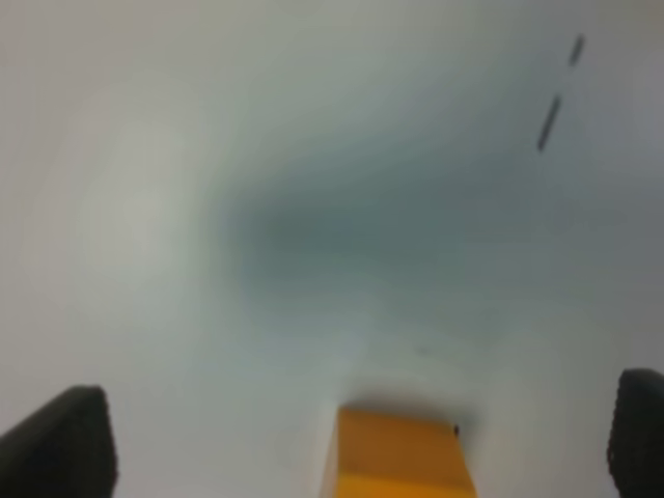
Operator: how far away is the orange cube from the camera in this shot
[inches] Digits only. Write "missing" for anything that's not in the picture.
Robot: 7.4
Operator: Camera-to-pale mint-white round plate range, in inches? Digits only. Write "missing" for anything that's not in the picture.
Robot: missing
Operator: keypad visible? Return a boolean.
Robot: False
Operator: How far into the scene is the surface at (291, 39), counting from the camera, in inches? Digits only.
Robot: 6.9
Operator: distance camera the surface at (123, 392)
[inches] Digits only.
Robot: 7.9
